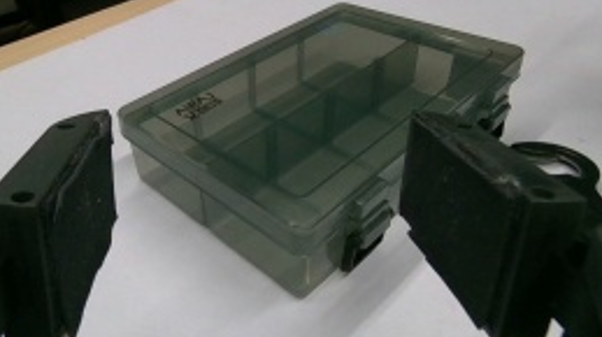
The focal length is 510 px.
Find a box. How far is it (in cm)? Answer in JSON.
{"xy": [266, 138], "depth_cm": 25.9}
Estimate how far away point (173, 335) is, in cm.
21.4
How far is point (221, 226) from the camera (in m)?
0.247
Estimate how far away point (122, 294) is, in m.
0.232
